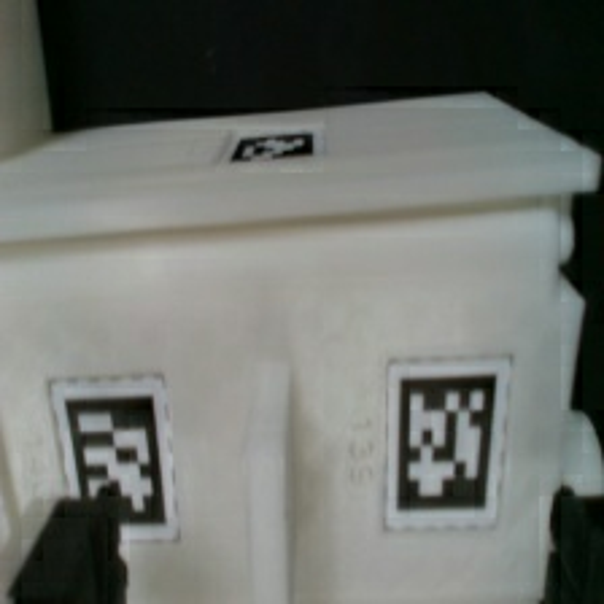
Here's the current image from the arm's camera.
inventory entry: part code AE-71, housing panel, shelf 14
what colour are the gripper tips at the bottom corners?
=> they're black.
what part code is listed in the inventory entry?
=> AE-71
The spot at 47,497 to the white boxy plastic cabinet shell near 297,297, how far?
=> about 2.6 inches
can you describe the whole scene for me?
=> a pale, boxy plastic-looking object with a slightly overhanging top fills most of the view, with a vertical rib down its front. two black and white square-patterned markers are on the front and another is on top. the background is very dark, and black gripper fingers poke in at the bottom corners.
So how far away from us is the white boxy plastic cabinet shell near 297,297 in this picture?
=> about 3.5 inches
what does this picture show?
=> it's a close-up of an off-white boxy object with printed black and white markers on it, seen from between two gripper fingers.
